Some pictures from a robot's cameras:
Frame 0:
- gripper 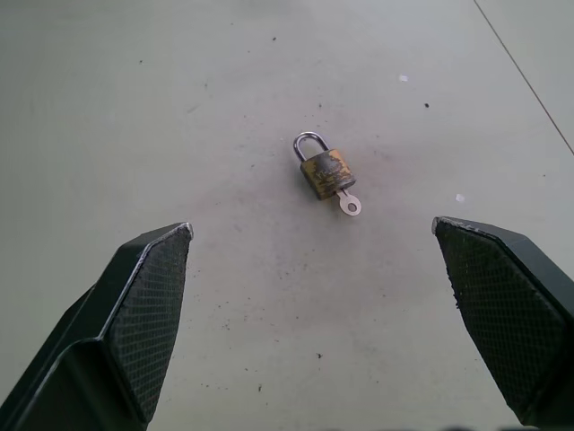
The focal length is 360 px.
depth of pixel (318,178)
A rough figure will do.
approx. 20 centimetres
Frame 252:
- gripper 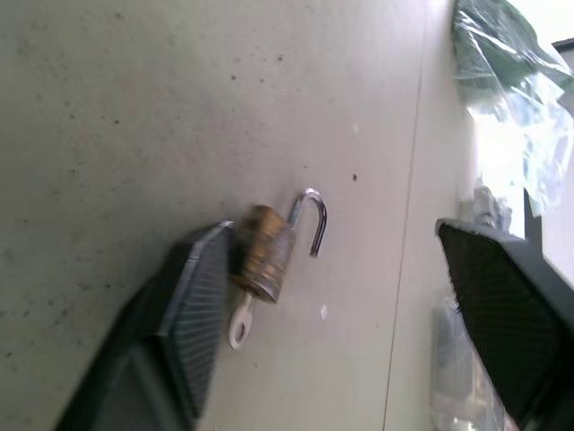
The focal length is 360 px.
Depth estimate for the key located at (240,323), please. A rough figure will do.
approx. 11 centimetres
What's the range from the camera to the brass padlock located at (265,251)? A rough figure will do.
approx. 11 centimetres
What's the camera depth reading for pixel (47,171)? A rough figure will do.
approx. 7 centimetres
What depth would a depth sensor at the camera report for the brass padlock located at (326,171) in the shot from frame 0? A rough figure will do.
approx. 20 centimetres
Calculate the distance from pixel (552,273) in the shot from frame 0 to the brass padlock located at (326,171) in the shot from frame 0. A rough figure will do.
approx. 14 centimetres
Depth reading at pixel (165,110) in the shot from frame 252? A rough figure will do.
approx. 9 centimetres
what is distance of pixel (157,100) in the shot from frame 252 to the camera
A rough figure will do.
approx. 9 centimetres
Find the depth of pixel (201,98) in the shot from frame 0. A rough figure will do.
approx. 22 centimetres
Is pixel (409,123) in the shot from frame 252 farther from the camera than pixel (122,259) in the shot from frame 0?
yes
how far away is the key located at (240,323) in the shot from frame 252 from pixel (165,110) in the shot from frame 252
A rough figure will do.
approx. 7 centimetres
